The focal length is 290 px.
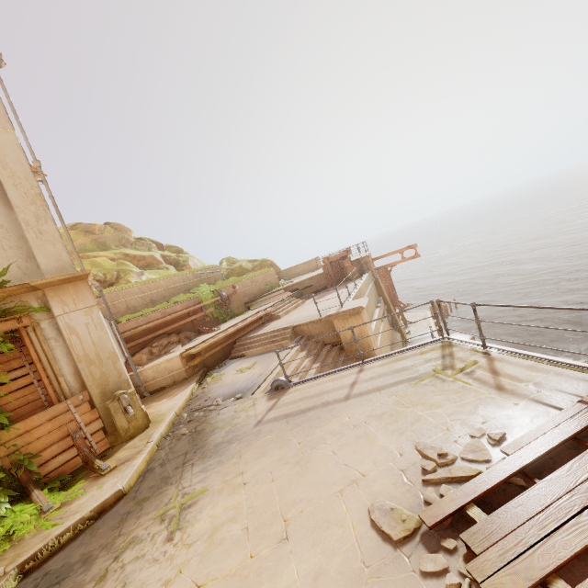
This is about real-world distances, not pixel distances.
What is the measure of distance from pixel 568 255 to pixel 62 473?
164 ft

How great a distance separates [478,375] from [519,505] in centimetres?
279

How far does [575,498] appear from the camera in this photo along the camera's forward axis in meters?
2.68

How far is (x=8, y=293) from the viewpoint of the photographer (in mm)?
6676

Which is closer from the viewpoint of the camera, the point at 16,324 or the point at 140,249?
the point at 16,324

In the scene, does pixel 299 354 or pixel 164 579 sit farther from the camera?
pixel 299 354

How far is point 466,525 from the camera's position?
290 centimetres

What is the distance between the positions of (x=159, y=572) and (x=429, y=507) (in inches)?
132

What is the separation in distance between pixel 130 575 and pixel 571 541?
480 centimetres

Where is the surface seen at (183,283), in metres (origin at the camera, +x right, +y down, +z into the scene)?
(-6.48, -0.62, 17.20)

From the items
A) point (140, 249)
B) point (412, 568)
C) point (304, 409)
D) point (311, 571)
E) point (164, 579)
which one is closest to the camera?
point (412, 568)

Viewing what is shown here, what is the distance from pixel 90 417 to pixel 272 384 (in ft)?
15.0

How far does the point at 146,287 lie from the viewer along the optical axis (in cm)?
1520

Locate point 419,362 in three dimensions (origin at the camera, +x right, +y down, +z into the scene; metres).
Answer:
(2.78, 1.52, 6.52)

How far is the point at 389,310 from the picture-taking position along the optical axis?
21750mm

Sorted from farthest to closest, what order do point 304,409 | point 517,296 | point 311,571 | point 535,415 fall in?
point 517,296
point 304,409
point 535,415
point 311,571

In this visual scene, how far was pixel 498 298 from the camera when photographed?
30.9 m

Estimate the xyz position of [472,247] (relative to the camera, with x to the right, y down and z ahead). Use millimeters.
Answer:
(41673, -10820, 68562)

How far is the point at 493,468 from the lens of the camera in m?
3.26

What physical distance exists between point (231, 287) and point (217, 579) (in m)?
15.5

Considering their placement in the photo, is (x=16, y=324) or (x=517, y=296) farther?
(x=517, y=296)

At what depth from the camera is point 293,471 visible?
4.54 meters

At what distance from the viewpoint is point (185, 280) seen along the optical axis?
1752cm
